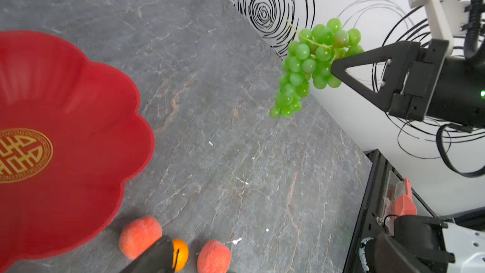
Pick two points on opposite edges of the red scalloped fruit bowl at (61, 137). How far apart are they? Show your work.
Physical span ≈ 23.4 cm
Edge pixels: (60, 39), (60, 253)
Apparent span = 253 - 39 = 214 px
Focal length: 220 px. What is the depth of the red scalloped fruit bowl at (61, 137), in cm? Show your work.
Distance from the camera = focal length · physical span / apparent span = 220 · 23.4 / 214 = 24.1 cm
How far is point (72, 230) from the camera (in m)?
0.209
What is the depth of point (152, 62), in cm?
39.1
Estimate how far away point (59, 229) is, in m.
0.210
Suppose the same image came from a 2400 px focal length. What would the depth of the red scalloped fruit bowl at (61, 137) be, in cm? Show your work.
Distance from the camera = focal length · physical span / apparent span = 2400 · 23.4 / 214 = 262.4 cm
